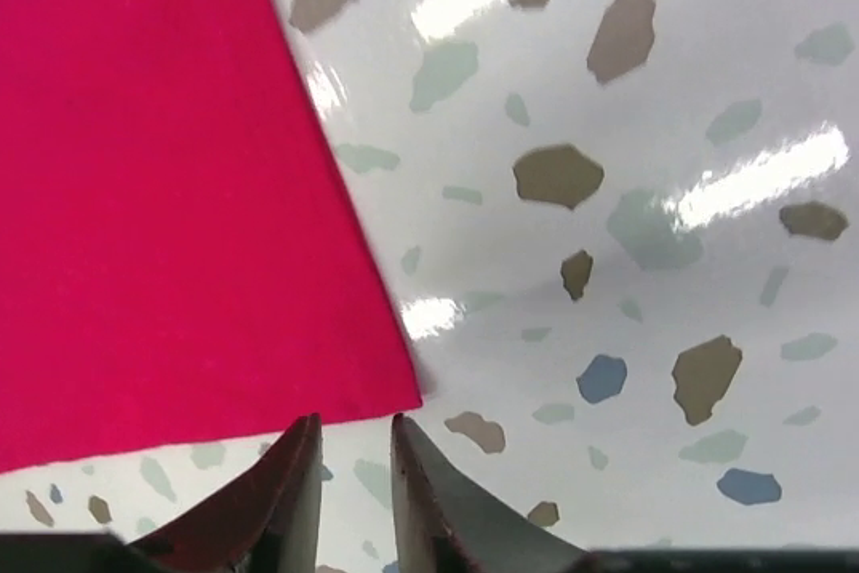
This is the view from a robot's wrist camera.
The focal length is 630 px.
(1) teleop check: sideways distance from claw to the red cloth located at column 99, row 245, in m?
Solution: 0.086 m left
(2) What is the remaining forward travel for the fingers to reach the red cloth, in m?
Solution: 0.081 m
